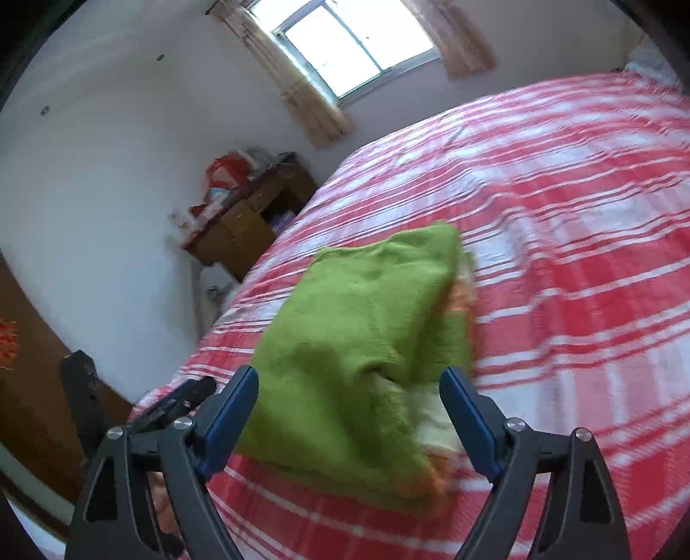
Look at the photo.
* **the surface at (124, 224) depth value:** 1.37 m.
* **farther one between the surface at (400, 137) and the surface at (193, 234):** The surface at (193, 234).
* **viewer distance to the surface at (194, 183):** 1.87 m.
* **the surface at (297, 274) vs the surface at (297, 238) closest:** The surface at (297, 274).
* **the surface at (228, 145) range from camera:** 2.15 m.
